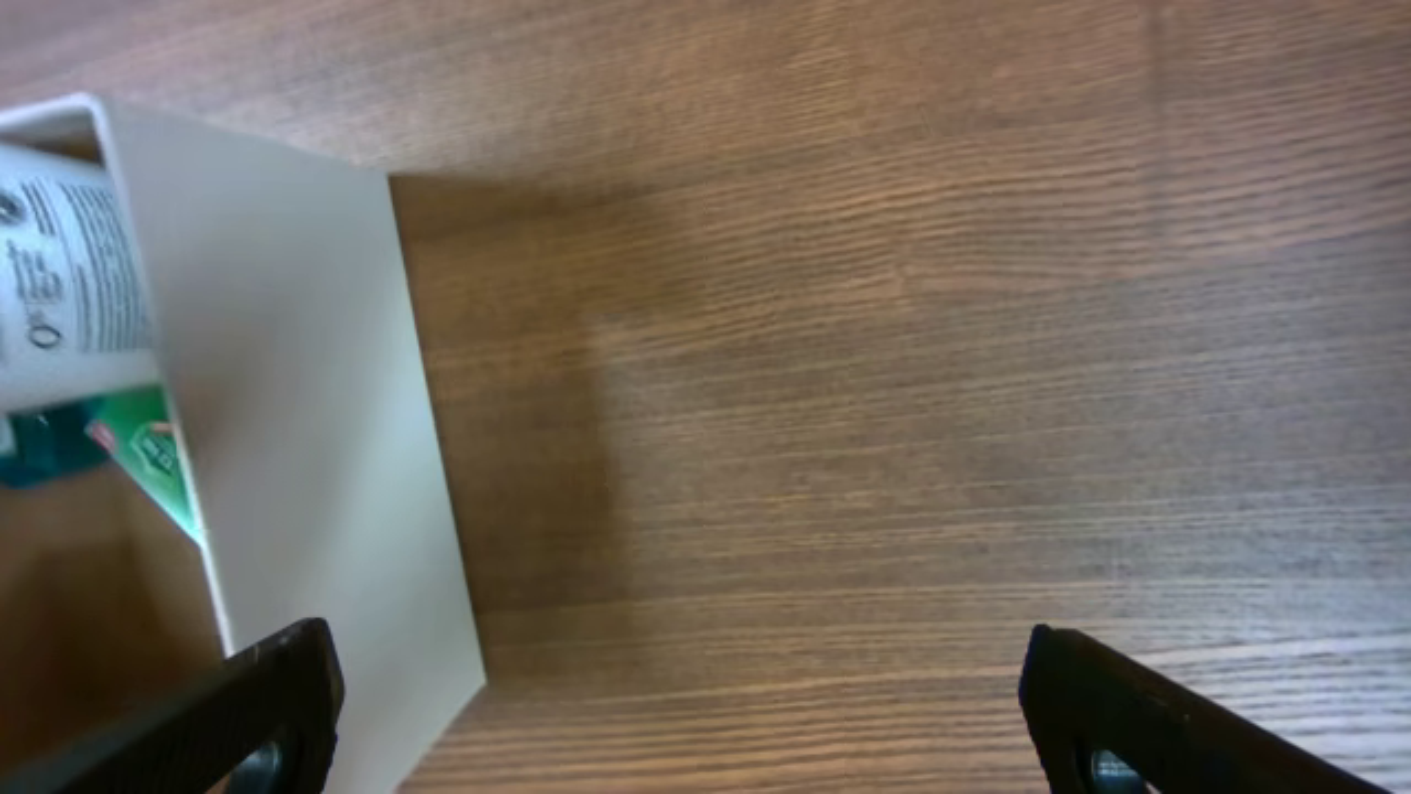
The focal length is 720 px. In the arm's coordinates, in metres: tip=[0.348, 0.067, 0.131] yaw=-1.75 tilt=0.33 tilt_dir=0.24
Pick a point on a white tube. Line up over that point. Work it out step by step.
White tube: pixel (76, 334)
Going straight down, the gripper lands at: (760, 445)
Error right in the picture ≈ -0.137 m
Error up in the picture ≈ 0.040 m
Picture right, in the arm's axes = (cos(yaw), sin(yaw)) = (cos(-1.75), sin(-1.75)) = (-0.178, -0.984)
Picture up, in the arm's axes = (-sin(yaw), cos(yaw)) = (0.984, -0.178)
Move = error right · picture right + error up · picture up = -0.137 · (-0.178, -0.984) + 0.040 · (0.984, -0.178) = (0.064, 0.128) m
Target = tip + move = (0.348, 0.067) + (0.064, 0.128) = (0.412, 0.195) m
Length of the move = √(0.064² + 0.128²) = 0.143 m
Lined up already (within 0.02 m)? 0.143 ≥ 0.02, so no
